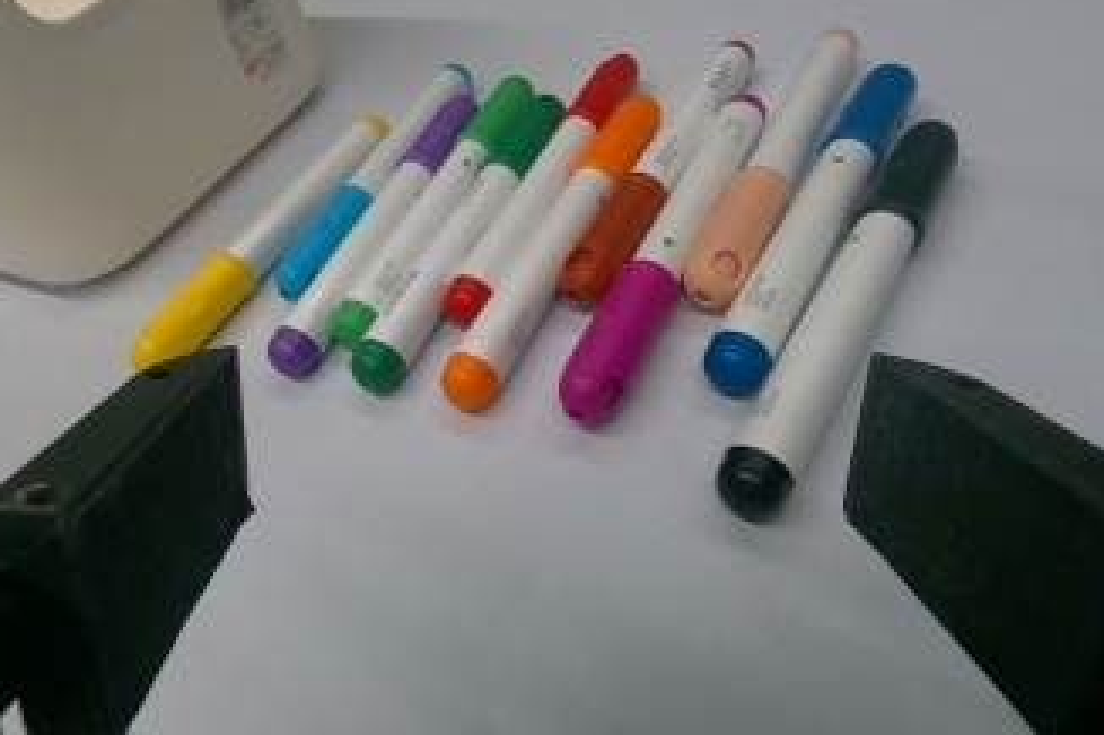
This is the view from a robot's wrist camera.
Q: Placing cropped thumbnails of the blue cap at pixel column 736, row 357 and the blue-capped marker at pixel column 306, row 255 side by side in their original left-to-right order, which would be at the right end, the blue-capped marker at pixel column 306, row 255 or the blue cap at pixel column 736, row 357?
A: the blue cap
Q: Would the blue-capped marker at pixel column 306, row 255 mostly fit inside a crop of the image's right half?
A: no
